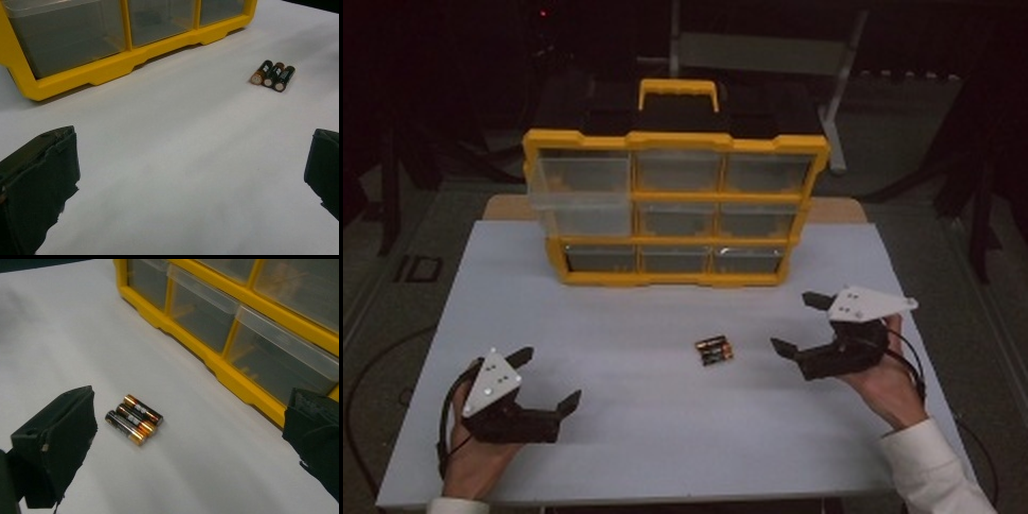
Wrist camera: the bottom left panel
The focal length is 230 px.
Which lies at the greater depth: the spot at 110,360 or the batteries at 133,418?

That's the spot at 110,360.

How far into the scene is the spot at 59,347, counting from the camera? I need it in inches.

The camera is 12.9 in from the spot at 59,347.

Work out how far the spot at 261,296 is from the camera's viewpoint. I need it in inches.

Maybe 9.1 in.

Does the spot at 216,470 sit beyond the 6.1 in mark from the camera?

yes

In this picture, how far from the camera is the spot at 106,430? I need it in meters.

It's roughly 0.247 m from the lens.

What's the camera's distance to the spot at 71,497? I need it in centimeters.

I'd say 19.9 cm.

